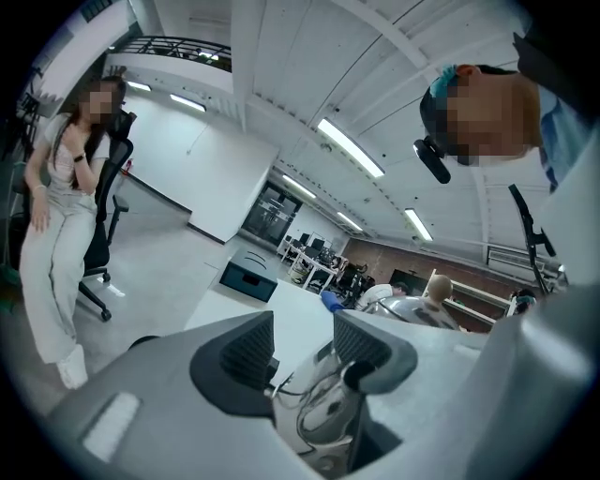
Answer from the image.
Q1. What's the depth of the dark box @ (247,278) in this frame?
A1. 0.38 m

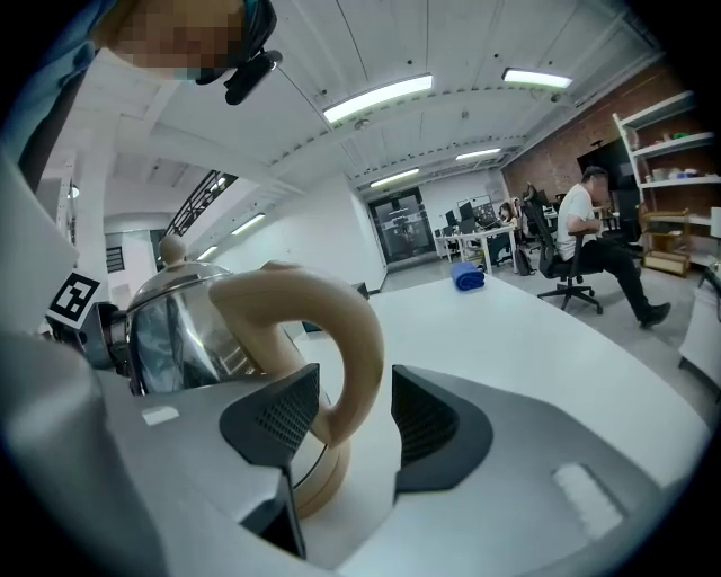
Q2. What's the depth of the surface at (272,236) in this frame?
A2. 4.01 m

